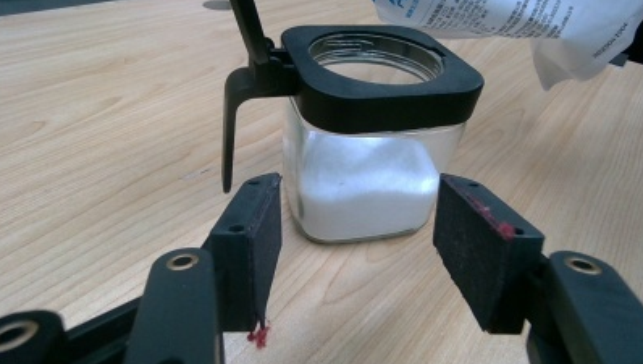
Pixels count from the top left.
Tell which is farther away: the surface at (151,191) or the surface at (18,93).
It would be the surface at (18,93).
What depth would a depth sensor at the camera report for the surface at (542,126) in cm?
I'd estimate 27.5 cm.
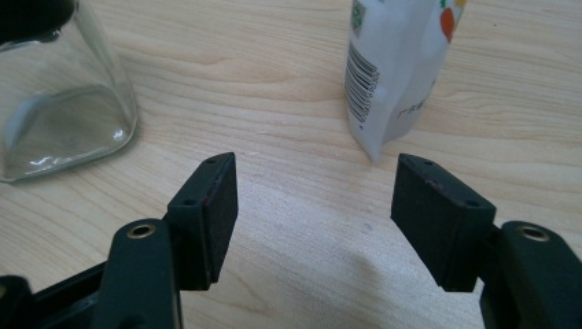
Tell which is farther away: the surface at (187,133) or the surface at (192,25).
It would be the surface at (192,25).
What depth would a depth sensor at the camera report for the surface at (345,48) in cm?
I'd estimate 21.3 cm.
